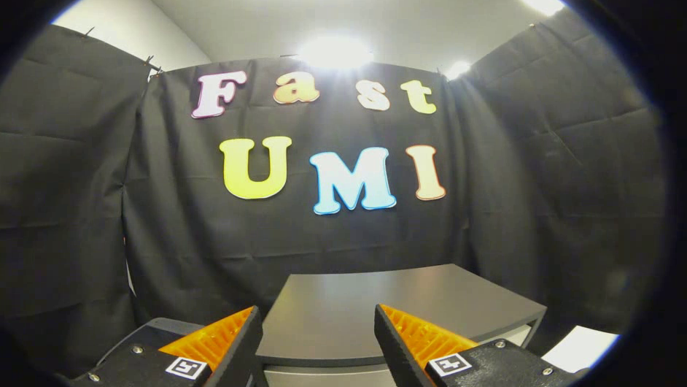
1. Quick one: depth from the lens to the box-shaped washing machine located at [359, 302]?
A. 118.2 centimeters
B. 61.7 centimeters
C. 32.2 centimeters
C. 32.2 centimeters
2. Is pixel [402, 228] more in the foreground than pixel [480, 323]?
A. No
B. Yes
A. No
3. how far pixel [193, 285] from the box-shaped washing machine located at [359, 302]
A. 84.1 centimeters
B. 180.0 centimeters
A. 84.1 centimeters
